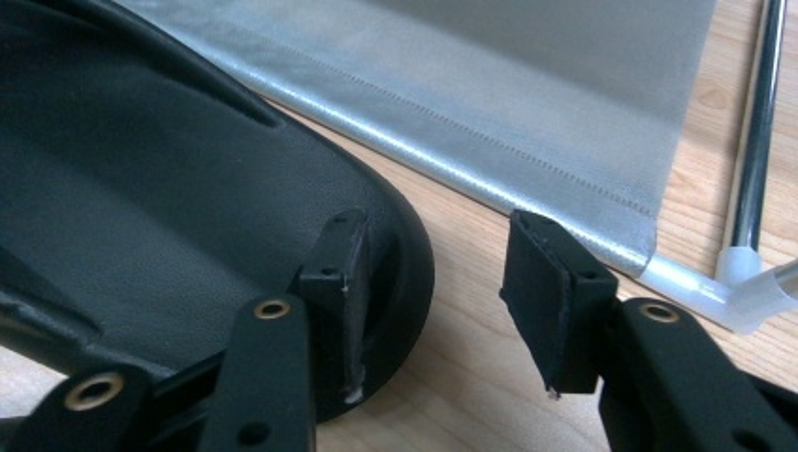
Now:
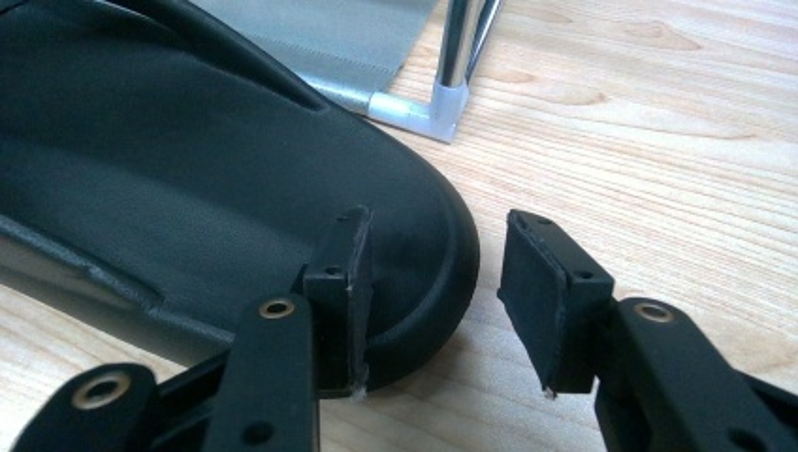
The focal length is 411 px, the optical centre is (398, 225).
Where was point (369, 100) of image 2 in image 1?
[646, 265]
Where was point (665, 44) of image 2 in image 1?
out of view
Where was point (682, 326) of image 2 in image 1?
on the gripper
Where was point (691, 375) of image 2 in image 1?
on the gripper
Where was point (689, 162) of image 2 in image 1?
out of view
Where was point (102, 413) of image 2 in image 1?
on the gripper
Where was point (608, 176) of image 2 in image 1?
out of view
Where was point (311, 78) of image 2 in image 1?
[563, 213]
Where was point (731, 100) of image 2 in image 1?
out of view
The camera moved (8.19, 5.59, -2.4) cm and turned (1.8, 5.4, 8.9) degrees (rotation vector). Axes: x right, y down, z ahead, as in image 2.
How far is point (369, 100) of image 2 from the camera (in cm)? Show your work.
Same point in image 1: (646, 265)
Lens distortion: small
Corrected for the turn = (646, 265) rotated by (-1.8, -5.4, -8.9) degrees = (600, 242)
Parallax in x = 600 - 369 = 231 px
Pixels from centre = 600 - 398 = 202 px
Depth = (focal length × move right - pixels from centre × move ahead) / parallax = (411 × 8.19 - 202 × (-2.4)) / 231 = (3366.09 - (-484.8)) / 231 = 3850.89 / 231 = 16.7 cm
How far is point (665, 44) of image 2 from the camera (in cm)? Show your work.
Same point in image 1: out of view, so can't triangulate
Estimated depth ≈ 21.2 cm
